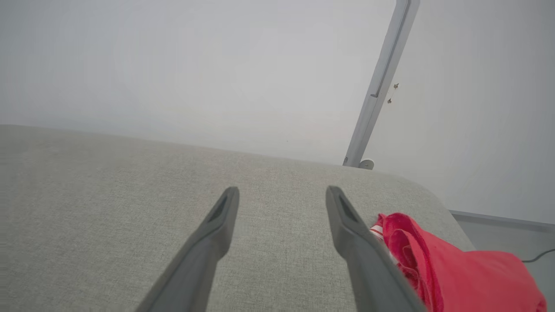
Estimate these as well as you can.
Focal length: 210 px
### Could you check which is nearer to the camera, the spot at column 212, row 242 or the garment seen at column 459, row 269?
The spot at column 212, row 242.

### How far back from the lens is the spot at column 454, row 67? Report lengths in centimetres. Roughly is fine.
It's about 54 cm away.

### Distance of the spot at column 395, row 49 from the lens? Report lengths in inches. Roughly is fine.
About 19 in.

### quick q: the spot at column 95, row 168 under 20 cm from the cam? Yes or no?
no

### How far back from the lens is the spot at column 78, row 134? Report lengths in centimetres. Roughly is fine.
43 cm or so.

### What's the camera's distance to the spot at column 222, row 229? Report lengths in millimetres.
About 81 mm.

